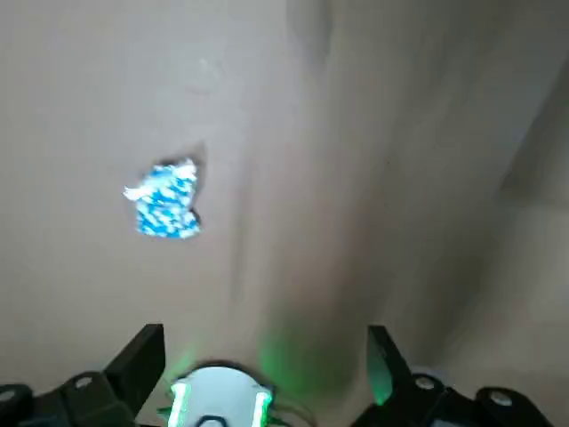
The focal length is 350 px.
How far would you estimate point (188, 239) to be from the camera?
497mm

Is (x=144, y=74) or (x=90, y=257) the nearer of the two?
(x=144, y=74)

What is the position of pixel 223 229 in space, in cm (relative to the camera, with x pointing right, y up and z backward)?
(-8.7, -1.5, -48.5)

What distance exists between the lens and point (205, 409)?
1.882 feet

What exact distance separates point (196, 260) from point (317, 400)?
0.404 m

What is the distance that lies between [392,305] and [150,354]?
18.96 inches

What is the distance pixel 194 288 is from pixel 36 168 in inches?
10.72

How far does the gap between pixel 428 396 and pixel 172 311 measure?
21.58 inches

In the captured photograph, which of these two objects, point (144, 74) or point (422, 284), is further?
point (422, 284)

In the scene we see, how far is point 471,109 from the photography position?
385 mm

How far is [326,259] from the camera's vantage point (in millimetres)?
504

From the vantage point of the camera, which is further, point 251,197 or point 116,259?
point 116,259

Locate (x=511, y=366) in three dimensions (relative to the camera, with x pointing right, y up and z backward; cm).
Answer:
(40.5, -26.7, -61.3)

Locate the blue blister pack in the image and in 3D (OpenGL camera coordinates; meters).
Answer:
(167, 201), at (-0.154, 0.022, -0.448)

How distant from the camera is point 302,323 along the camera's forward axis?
576mm

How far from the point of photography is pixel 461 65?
0.362 meters

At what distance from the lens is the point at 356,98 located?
1.261 feet

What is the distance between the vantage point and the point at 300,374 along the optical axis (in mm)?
648
